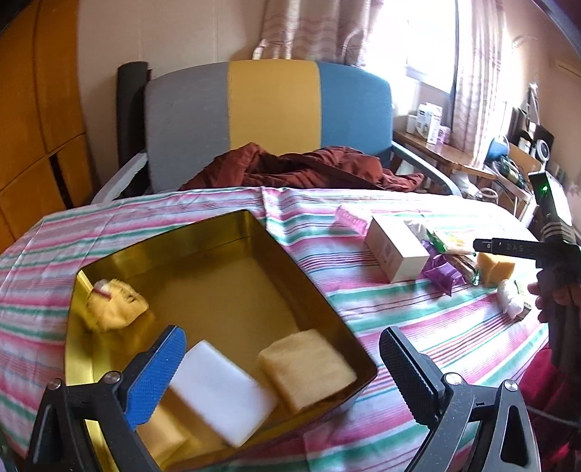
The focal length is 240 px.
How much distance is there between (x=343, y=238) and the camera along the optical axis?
38.4 cm

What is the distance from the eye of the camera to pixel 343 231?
0.402 meters

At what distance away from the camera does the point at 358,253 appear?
356 mm

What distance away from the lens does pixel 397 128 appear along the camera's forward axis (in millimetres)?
1295

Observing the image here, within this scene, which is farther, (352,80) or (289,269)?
(352,80)

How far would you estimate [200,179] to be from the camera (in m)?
0.587

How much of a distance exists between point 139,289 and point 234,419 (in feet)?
0.739

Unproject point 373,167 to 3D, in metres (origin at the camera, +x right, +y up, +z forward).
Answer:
(0.241, 0.204, 0.647)

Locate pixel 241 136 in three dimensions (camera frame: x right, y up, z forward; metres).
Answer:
(-0.198, 0.414, 0.903)

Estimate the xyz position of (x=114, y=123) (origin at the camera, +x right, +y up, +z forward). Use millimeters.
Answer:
(-950, 655, 932)

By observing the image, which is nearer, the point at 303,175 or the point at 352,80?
the point at 303,175

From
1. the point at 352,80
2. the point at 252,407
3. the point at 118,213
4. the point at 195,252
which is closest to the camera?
the point at 252,407

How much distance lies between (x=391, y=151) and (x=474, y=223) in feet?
2.189

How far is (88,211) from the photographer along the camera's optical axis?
45.0 centimetres

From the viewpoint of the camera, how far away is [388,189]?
59.9 cm

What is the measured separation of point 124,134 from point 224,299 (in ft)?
3.442

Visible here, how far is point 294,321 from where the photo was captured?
25.4cm

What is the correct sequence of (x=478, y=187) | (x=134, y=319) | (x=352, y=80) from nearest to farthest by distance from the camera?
(x=134, y=319) → (x=352, y=80) → (x=478, y=187)

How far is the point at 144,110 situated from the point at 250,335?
1.036m

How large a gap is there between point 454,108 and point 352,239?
5.096 feet

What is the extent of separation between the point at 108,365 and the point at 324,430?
0.245 meters

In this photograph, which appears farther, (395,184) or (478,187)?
(478,187)

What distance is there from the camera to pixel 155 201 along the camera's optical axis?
1.527 ft
